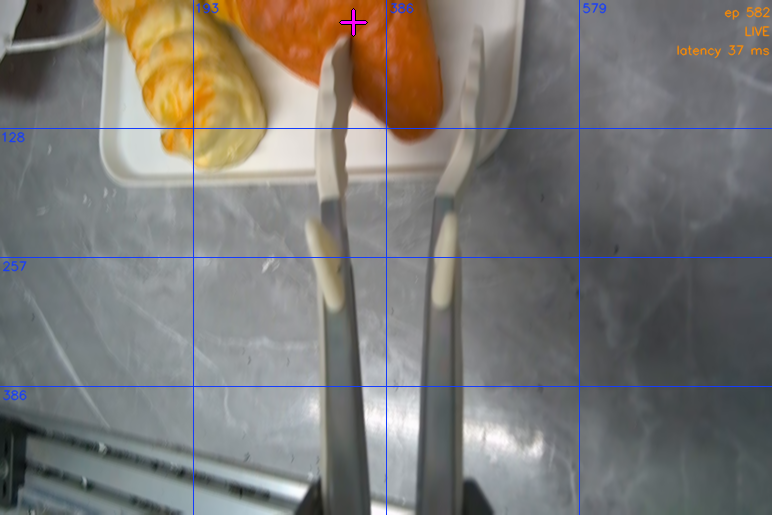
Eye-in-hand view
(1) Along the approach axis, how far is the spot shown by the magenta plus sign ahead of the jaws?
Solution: 0.130 m.
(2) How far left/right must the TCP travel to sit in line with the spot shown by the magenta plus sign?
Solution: Left: 0.014 m.
